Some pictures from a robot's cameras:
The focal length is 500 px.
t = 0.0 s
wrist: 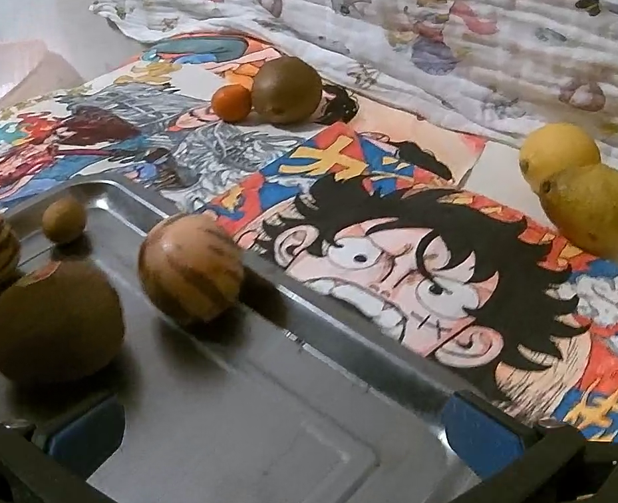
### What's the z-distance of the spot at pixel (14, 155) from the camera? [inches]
13.5 inches.

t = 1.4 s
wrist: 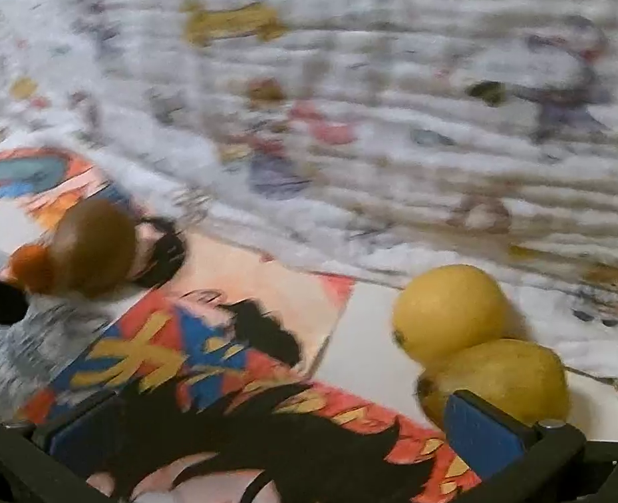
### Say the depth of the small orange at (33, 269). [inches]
11.2 inches.

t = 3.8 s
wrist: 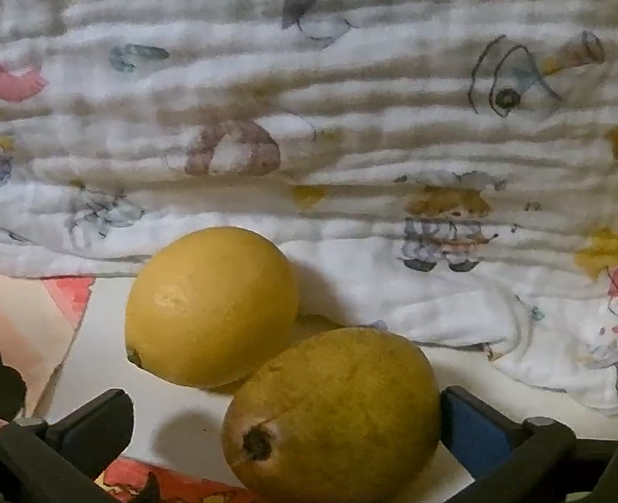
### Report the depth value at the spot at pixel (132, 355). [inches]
6.2 inches.

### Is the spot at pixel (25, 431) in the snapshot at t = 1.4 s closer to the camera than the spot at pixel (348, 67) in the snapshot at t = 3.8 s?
Yes.

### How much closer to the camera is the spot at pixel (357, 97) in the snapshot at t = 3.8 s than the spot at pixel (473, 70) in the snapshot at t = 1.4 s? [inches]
2.4 inches.

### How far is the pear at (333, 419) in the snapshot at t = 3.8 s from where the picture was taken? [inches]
4.4 inches.

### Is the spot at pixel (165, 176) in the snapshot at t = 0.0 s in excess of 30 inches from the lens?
No.

